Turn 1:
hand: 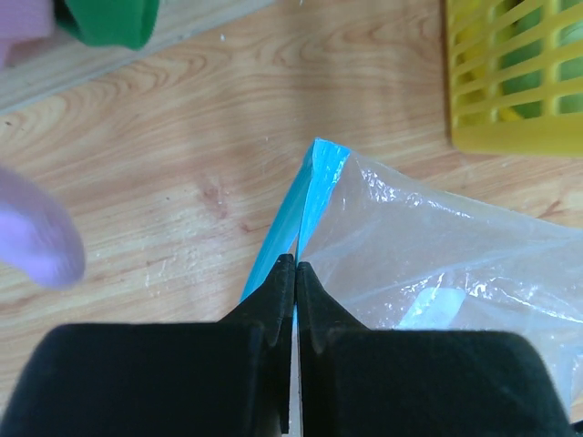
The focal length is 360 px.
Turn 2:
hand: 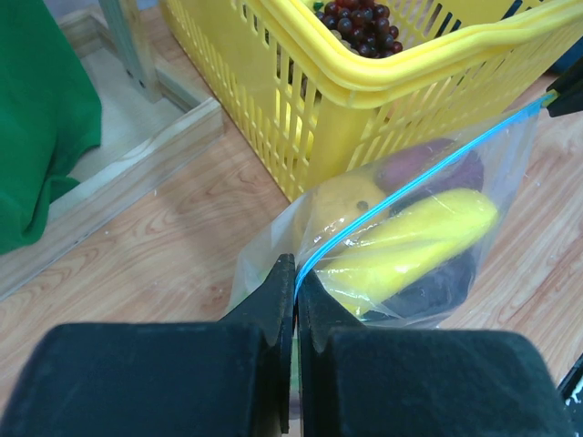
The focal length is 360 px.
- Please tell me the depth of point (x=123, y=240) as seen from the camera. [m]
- roughly 0.362 m
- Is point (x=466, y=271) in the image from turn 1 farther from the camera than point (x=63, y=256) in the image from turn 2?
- no
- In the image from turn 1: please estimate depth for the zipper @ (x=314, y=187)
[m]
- roughly 0.137 m
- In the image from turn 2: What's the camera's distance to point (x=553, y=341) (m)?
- roughly 0.357 m
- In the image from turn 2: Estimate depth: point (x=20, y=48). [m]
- roughly 0.321 m
